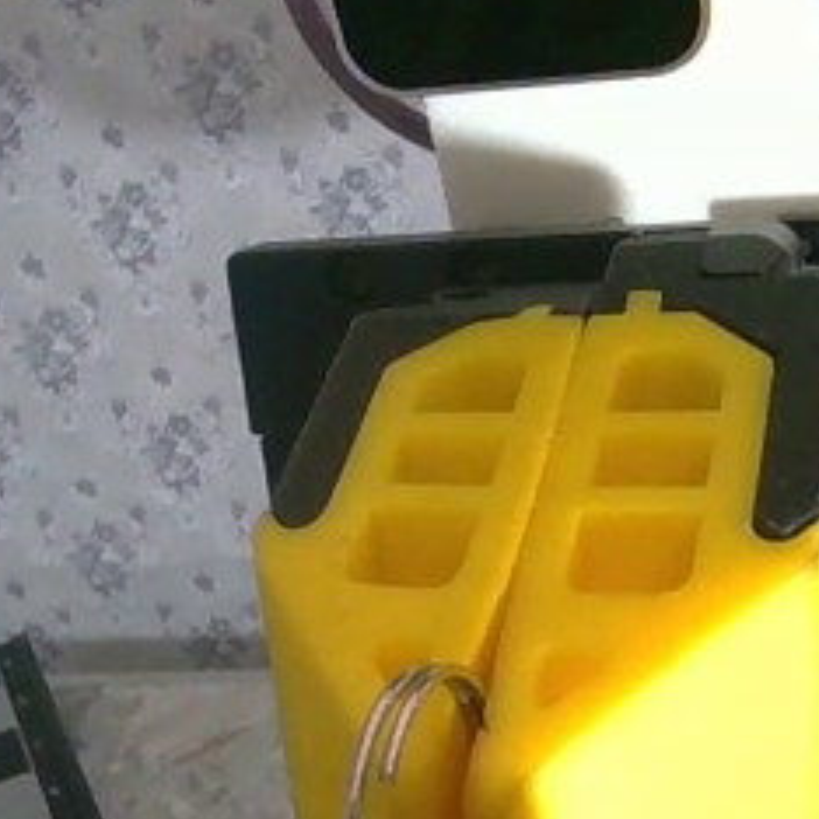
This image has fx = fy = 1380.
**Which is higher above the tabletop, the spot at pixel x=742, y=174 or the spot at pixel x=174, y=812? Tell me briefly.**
The one that's higher is the spot at pixel x=742, y=174.

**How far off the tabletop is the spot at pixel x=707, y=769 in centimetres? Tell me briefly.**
The spot at pixel x=707, y=769 is 34.1 cm above the tabletop.

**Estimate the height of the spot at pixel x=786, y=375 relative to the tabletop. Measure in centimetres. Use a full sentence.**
Relative to the tabletop, the height of the spot at pixel x=786, y=375 is 35.9 cm.

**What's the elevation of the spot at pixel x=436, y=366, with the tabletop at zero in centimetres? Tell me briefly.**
The spot at pixel x=436, y=366 is 35.8 cm above the tabletop.

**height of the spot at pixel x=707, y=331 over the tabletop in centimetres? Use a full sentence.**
Relative to the tabletop, the height of the spot at pixel x=707, y=331 is 36.0 cm.

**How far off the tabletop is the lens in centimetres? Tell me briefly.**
The lens's height over the tabletop is 40.9 cm.

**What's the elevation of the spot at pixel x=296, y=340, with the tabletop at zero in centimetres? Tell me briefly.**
The spot at pixel x=296, y=340 is 35.1 cm above the tabletop.

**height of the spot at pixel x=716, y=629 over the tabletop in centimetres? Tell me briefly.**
The spot at pixel x=716, y=629 is 35.1 cm above the tabletop.

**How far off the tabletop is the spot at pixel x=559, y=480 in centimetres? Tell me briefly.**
The spot at pixel x=559, y=480 is 35.4 cm above the tabletop.

